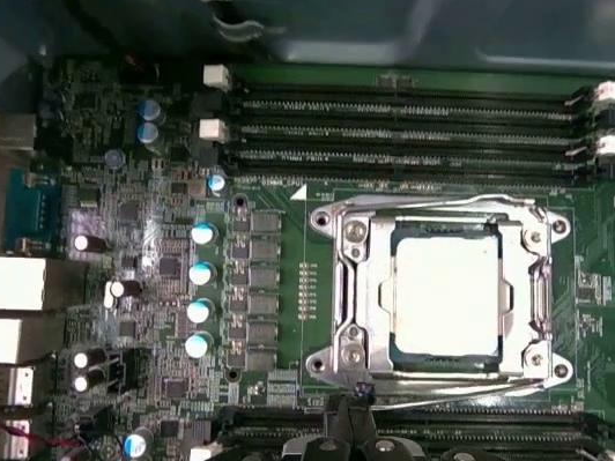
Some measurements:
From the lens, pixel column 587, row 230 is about 18 centimeters away.
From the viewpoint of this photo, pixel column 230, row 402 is 17 centimeters away.
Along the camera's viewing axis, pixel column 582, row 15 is 15 centimeters out.
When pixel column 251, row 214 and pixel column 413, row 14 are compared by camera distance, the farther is pixel column 251, row 214.
